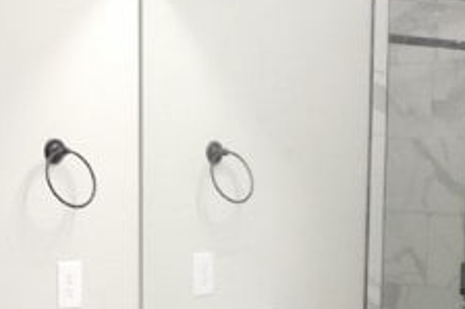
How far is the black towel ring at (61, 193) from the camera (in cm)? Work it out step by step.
Endpoints: (46, 141), (89, 208)
True size ≈ 20.2 cm
Size in pixels = √((89 − 46)² + (208 − 141)²) = 80 px
Focal length ≈ 1240 px
Depth = focal length × true size / size in pixels = 1240 × 20.2 / 80 = 313.1 cm
